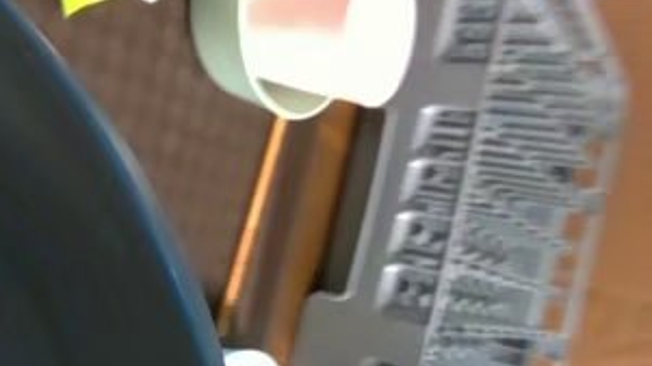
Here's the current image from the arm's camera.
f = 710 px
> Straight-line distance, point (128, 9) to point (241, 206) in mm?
151
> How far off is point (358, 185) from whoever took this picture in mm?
553
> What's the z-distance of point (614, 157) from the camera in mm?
989
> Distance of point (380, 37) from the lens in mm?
398
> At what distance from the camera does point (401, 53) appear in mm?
416
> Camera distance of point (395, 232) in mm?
524
